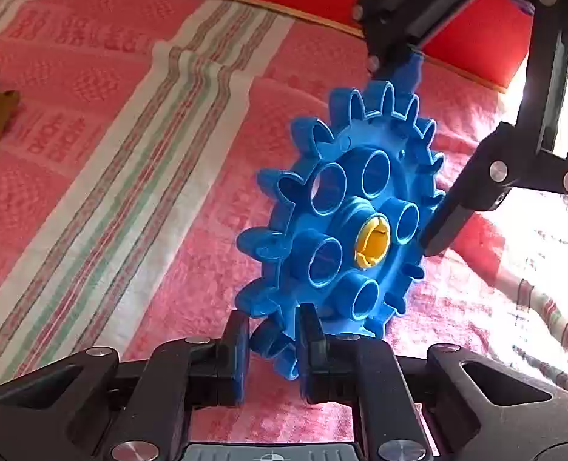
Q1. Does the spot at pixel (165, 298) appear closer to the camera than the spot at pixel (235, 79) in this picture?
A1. yes

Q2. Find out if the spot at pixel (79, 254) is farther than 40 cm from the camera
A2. no

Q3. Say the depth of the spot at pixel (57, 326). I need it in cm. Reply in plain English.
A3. Looking through the camera, the spot at pixel (57, 326) is about 20.4 cm away.

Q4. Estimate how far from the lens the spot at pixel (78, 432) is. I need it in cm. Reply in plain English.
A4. In this image, the depth of the spot at pixel (78, 432) is roughly 6.6 cm.

